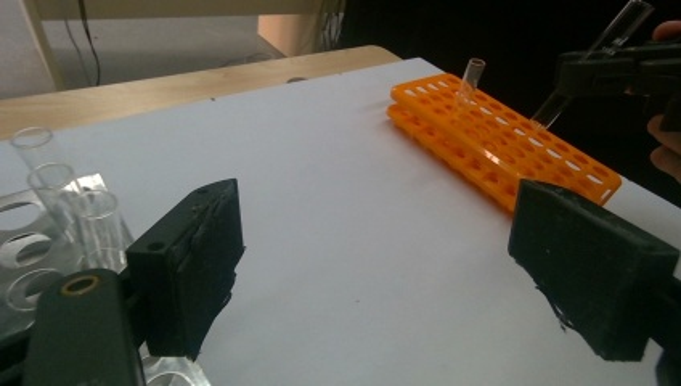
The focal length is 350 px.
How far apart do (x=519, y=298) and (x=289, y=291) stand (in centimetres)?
18.8

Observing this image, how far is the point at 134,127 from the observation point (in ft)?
1.106

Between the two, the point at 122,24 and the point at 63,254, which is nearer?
the point at 63,254

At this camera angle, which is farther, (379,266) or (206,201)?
(379,266)

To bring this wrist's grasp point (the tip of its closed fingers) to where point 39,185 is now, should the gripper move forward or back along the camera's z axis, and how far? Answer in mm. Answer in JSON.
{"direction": "forward", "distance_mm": 28}

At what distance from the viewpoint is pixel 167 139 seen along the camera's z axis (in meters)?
0.336

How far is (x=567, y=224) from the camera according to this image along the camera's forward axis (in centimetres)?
7.8

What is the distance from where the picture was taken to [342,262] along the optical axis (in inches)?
10.84

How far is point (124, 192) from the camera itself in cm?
27.9

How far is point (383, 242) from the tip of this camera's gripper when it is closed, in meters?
0.194

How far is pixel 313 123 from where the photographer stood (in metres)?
0.409

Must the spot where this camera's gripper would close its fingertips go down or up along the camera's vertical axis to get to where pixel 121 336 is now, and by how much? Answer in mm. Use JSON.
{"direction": "down", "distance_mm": 19}

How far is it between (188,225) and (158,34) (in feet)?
7.567

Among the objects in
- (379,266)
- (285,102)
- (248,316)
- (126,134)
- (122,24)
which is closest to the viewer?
(248,316)

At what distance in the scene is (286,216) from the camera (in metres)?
0.298

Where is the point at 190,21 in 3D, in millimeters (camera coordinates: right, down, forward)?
(-938, -1073, 2168)

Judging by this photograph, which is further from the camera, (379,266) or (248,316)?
(379,266)

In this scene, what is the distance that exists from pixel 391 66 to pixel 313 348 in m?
0.478

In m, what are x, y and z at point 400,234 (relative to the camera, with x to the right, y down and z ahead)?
(0.054, 0.036, 0.310)

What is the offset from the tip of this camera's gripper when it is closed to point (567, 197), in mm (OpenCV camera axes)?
(43, -1, -31)

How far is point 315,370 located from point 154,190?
0.630 feet

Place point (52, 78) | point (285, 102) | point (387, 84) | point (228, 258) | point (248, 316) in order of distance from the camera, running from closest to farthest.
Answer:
point (228, 258) < point (248, 316) < point (285, 102) < point (387, 84) < point (52, 78)

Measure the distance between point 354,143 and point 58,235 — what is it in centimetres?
28.7

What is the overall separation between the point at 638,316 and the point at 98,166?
349 millimetres

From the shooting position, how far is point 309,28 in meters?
1.796

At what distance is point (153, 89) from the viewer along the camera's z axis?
425mm

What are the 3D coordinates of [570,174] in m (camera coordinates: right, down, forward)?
(0.235, -0.019, 0.352)
